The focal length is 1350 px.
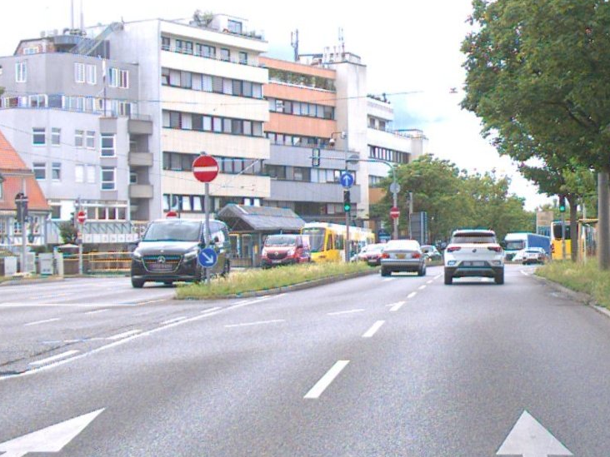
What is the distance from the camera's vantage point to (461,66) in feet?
113

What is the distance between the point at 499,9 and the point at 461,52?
4.79 ft

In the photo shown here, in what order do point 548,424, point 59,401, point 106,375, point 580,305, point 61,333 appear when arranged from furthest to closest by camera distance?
1. point 580,305
2. point 61,333
3. point 106,375
4. point 59,401
5. point 548,424

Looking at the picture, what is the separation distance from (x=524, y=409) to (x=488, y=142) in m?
41.3

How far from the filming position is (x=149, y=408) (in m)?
10.8

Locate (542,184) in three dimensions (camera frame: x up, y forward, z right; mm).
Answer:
(1613, 51058, 9099)

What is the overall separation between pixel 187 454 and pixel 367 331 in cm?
948

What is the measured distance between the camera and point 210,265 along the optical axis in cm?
3023

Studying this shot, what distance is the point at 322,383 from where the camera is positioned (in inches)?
485

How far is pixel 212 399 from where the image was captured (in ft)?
37.4

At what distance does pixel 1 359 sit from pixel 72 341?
2.10 m

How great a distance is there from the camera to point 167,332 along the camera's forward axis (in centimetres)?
1870

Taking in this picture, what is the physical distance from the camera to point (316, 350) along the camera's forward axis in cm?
1561

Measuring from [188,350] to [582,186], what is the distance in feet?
99.5

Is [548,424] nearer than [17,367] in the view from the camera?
Yes

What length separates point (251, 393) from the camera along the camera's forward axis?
11.7 m

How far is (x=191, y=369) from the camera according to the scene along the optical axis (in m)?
13.7

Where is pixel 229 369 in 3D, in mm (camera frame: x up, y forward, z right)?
(-1340, 13755, -736)

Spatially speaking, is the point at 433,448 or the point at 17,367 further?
the point at 17,367

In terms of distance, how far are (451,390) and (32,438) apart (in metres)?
3.73

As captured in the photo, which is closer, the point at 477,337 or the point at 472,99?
the point at 477,337

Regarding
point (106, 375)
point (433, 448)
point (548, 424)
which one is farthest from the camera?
point (106, 375)

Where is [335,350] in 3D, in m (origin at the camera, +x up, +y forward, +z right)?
(-1.33, 15.51, 0.35)
